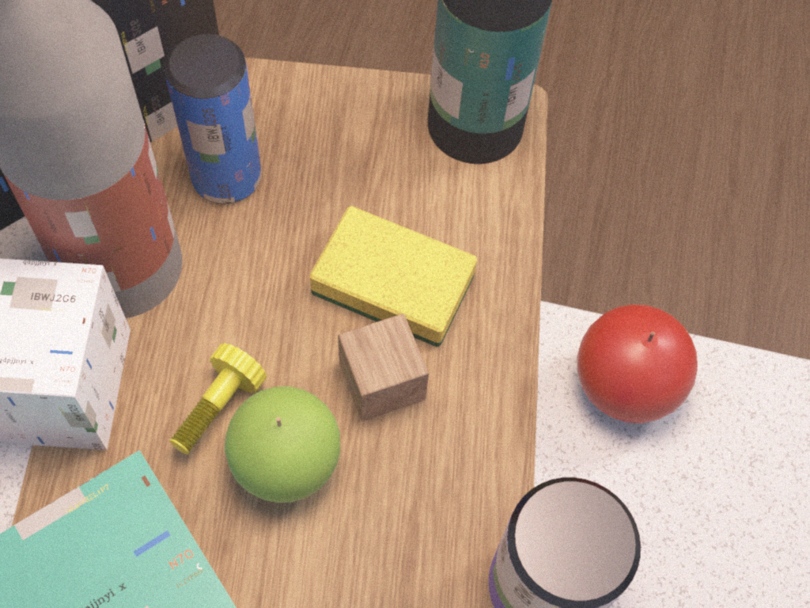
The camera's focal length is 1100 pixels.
The z-distance from the camera to point (786, 26) is 182.4 cm.
The estimated distance from the sponge at (393, 274) to point (107, 0) is 26.0 cm.
The bolt at (219, 393) appears at a camera distance of 72.3 cm.
The range from the camera to the sponge at (393, 274) is 76.7 cm.
